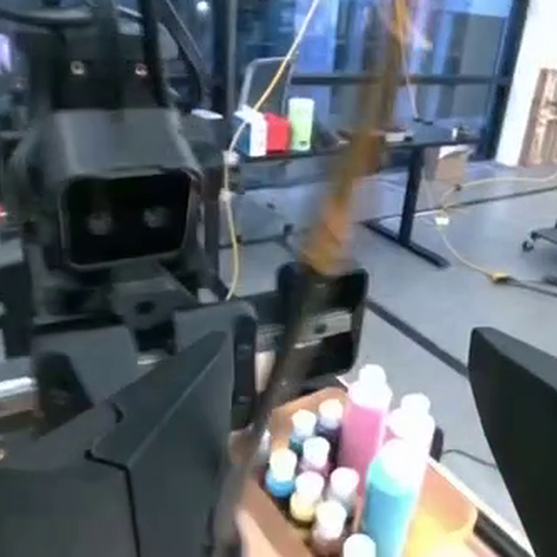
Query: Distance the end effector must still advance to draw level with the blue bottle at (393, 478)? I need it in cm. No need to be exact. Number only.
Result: 30
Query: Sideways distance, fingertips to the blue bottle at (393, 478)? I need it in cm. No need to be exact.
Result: right by 7
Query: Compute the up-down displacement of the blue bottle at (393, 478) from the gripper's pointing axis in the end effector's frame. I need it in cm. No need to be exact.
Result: down by 32
